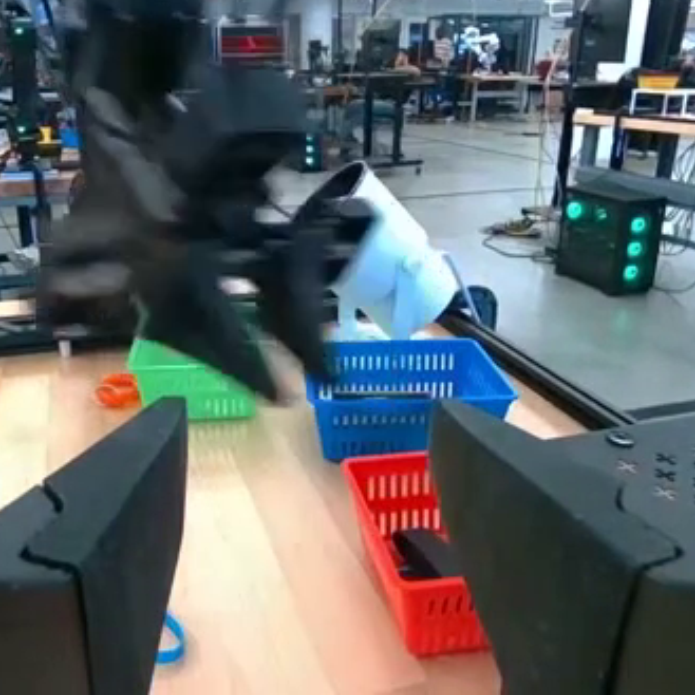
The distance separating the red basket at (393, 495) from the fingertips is 33.7 cm.
